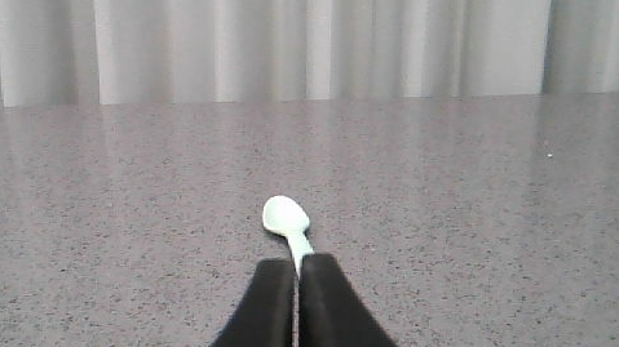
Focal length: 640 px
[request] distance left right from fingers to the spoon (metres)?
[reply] 0.001 left
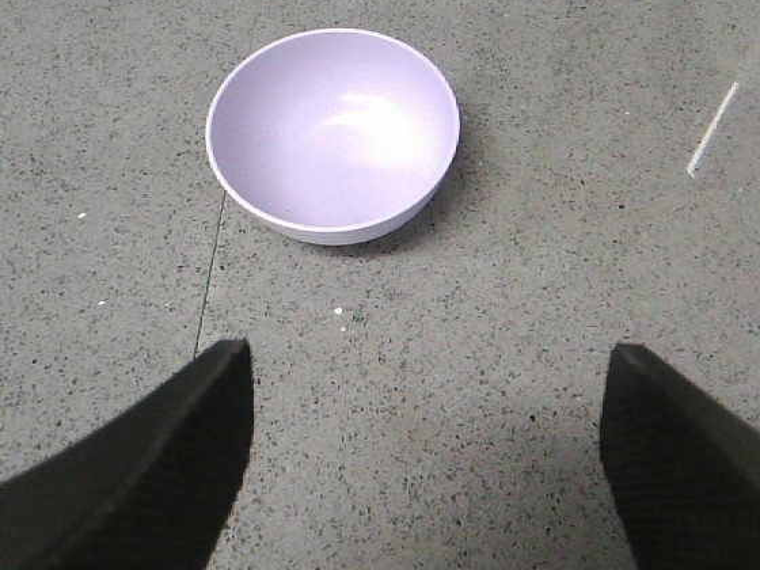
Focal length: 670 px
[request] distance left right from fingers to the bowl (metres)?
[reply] 0.057 left
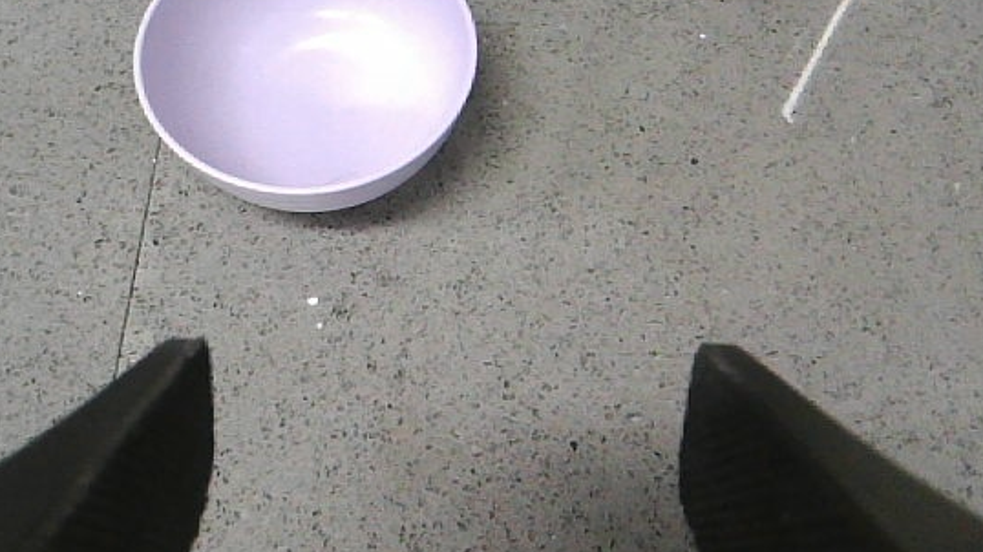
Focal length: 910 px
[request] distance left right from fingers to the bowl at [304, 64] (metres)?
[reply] 0.064 left
